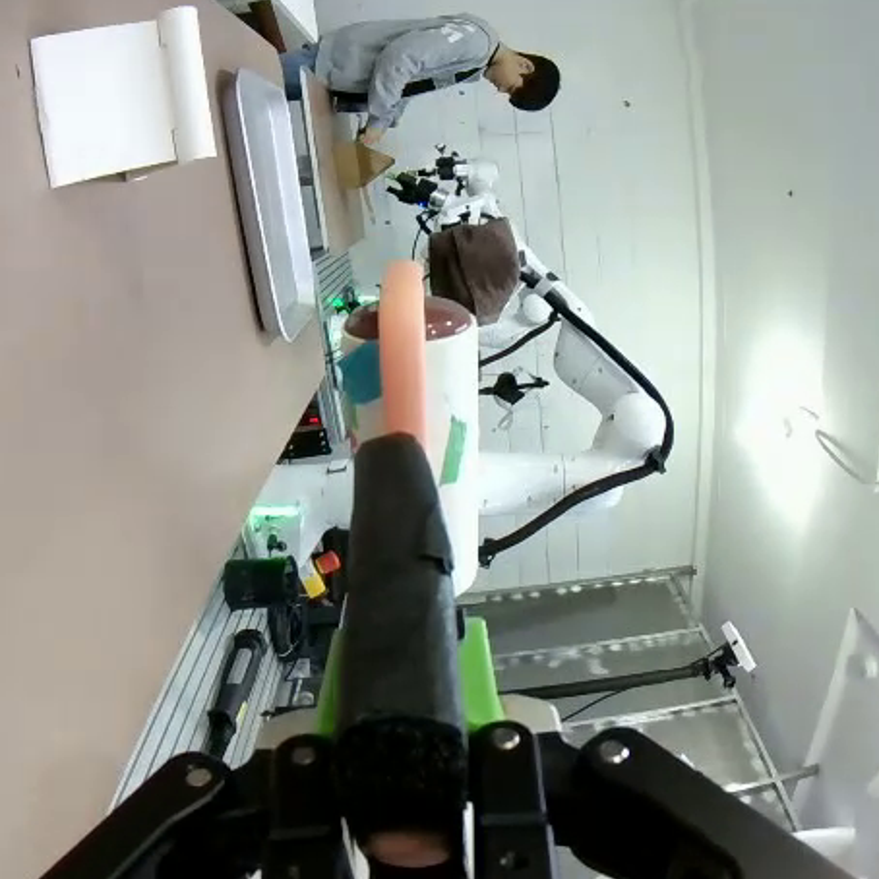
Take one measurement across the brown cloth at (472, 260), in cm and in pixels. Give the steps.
Real size ~ 14.9 cm
Edges: (467, 225), (482, 325)
Apparent size = sqrt((482 - 467)**2 + (325 - 225)**2) = 101 px
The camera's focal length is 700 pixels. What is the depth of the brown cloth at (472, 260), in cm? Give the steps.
Depth = focal length * real size / apparent size = 700 * 14.9 / 101 = 103.3 cm
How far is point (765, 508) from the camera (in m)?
3.470
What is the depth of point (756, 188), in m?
3.030
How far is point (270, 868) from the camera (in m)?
0.084
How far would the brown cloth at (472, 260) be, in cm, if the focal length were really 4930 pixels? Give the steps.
Depth = focal length * real size / apparent size = 4930 * 14.9 / 101 = 727.3 cm
